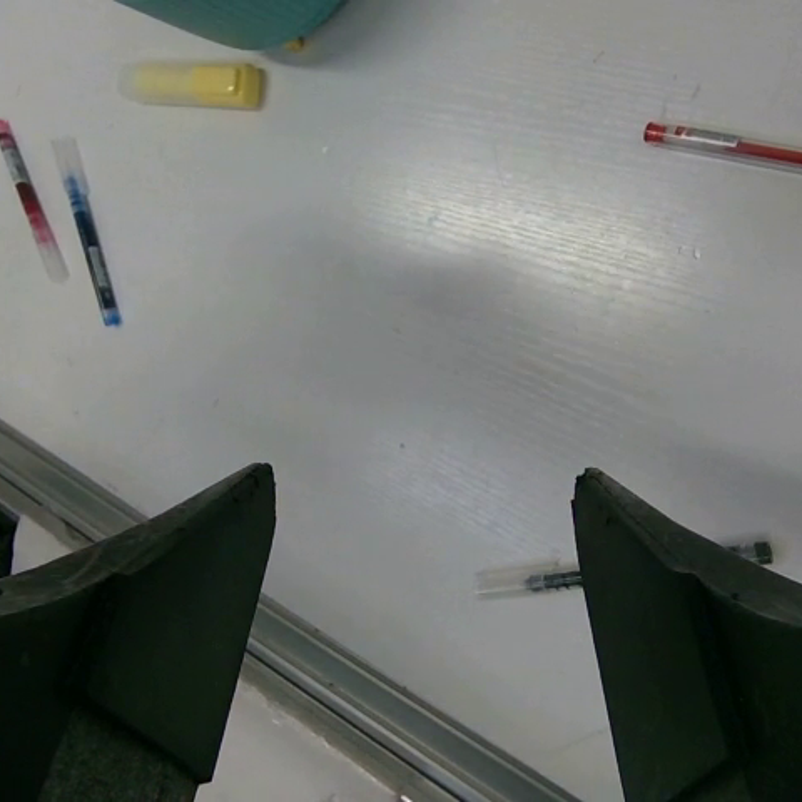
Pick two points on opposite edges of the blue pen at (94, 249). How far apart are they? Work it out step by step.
Actual span: about 14.6 cm
Opposite edges: (62, 139), (117, 325)
Span in pixels = sqrt((117 - 62)^2 + (325 - 139)^2) = 194 px
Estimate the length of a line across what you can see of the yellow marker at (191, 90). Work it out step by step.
Actual span: about 2.5 cm
Opposite edges: (190, 106), (193, 63)
Span in pixels = sqrt((193 - 190)^2 + (106 - 63)^2) = 43 px
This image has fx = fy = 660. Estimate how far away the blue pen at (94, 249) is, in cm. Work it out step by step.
Distance from the camera = focal length * actual span / span in pixels = 660 * 14.6 / 194 = 49.7 cm
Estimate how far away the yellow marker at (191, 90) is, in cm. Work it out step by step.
Distance from the camera = focal length * actual span / span in pixels = 660 * 2.5 / 43 = 38.4 cm
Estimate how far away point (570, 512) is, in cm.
31.4
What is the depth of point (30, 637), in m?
0.06
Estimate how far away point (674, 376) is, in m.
0.28
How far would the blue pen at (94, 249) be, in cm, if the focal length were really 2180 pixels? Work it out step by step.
Distance from the camera = focal length * actual span / span in pixels = 2180 * 14.6 / 194 = 164.1 cm
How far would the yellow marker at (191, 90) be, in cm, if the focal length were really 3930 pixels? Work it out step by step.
Distance from the camera = focal length * actual span / span in pixels = 3930 * 2.5 / 43 = 228.5 cm
